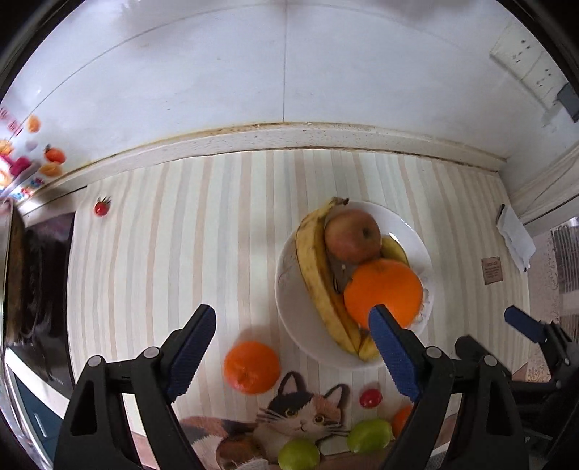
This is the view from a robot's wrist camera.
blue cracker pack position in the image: can't see any blue cracker pack
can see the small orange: 1
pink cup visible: 0
